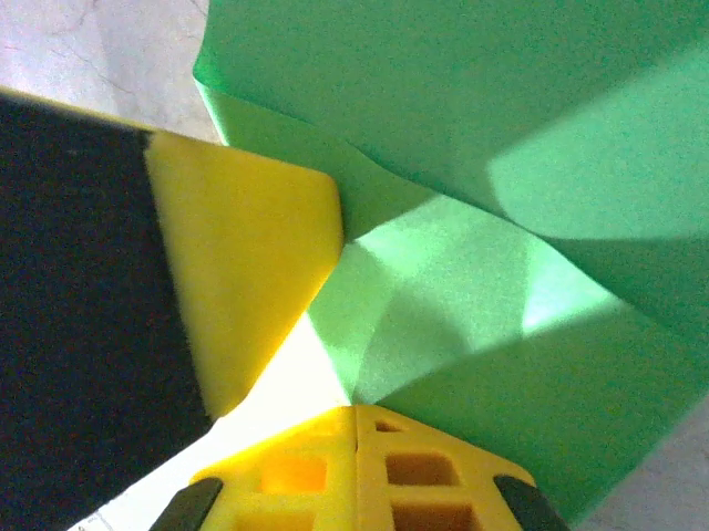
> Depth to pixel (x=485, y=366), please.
It's about 7.0 cm away.
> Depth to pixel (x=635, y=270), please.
It's about 5.5 cm away.
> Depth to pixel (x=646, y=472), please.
It's about 6.4 cm away.
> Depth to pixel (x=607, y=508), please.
It's about 6.9 cm away.
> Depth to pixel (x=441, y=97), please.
It's about 6.4 cm away.
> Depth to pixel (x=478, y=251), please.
It's about 6.5 cm away.
